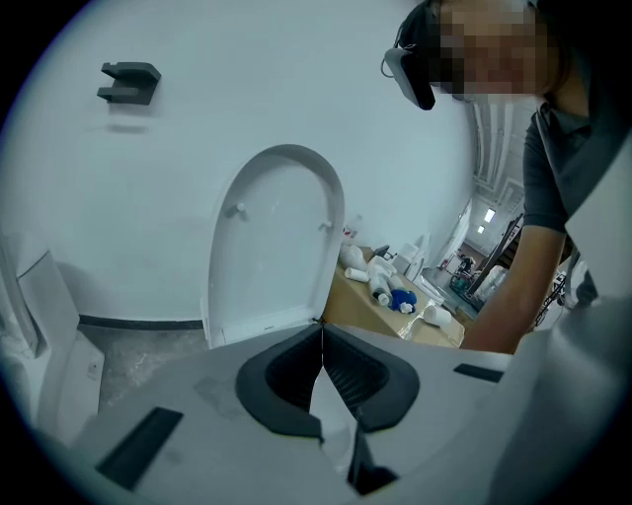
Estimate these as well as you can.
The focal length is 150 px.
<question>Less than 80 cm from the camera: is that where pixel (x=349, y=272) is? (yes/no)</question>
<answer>yes</answer>
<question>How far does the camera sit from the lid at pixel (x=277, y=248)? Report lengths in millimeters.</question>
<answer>approximately 397 mm</answer>
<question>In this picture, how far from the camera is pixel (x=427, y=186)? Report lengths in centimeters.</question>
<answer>approximately 108.8 cm</answer>
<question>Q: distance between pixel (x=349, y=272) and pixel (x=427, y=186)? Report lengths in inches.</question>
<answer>approximately 47.3 in</answer>
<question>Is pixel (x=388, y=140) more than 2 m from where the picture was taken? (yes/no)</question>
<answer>no</answer>
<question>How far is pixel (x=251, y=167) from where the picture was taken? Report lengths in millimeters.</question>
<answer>approximately 255 mm</answer>
